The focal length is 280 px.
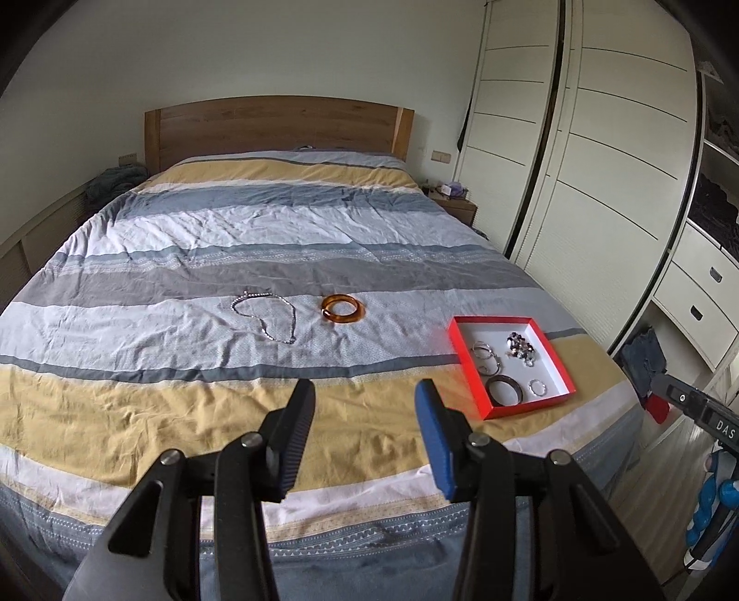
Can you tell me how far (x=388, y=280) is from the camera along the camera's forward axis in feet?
2.110

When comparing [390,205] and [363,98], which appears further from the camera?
[363,98]

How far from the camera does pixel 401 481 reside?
30.2 cm

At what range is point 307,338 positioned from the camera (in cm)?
47.0

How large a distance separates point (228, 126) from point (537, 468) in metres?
2.019

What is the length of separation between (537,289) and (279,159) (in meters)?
1.388

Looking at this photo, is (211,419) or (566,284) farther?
(566,284)

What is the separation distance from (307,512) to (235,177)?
1.443 meters

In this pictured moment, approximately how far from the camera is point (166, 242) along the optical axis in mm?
660

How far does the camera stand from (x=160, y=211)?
85.9 centimetres

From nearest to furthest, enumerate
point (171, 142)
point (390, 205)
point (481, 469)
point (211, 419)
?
point (481, 469), point (211, 419), point (390, 205), point (171, 142)

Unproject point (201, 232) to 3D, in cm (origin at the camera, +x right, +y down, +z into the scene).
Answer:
(-50.1, -24.0, 73.6)

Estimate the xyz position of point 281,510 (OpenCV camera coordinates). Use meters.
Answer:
(-0.091, 0.215, 0.243)

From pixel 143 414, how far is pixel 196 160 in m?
1.505

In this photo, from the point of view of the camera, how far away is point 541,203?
4.367 feet

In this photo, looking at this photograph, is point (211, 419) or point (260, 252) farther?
point (260, 252)

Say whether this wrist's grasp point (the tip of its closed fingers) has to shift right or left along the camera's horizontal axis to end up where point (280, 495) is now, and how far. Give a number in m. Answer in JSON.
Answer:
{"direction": "left", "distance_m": 0.023}

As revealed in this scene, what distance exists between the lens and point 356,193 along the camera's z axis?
48.92 inches

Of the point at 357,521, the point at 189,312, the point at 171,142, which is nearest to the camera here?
the point at 357,521

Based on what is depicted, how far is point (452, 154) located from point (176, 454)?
2.427m

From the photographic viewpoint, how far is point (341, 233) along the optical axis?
2.702ft

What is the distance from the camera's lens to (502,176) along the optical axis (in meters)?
1.577

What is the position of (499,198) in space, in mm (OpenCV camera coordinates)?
(898, -754, 1642)

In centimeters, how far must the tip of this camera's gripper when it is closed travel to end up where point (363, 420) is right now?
25.8

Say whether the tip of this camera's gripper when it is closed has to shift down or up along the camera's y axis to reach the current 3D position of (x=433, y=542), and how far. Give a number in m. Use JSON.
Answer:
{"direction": "down", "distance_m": 0.213}

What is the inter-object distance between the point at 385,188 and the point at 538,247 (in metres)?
0.941

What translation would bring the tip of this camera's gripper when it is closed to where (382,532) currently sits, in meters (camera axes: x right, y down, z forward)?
(0.018, 0.198, 0.101)
